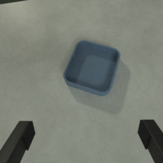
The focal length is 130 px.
Can you tell how far point [52, 3] is from the camera? Answer in a sentence. -> I'd say 36.0 centimeters.
Tell me whether point [114, 16] is closer to the camera than the tray at [92, 68]. -> no
For the log: distance between point [36, 36] and the tray at [92, 68]? Answer in a sentence. -> I'd say 16.2 centimeters.
closer to camera: point [12, 6] or point [56, 54]? Tell me briefly. -> Point [56, 54], I think.
What distance separates point [36, 36] from the camera? Answer in a sentence. -> I'd say 32.1 centimeters.
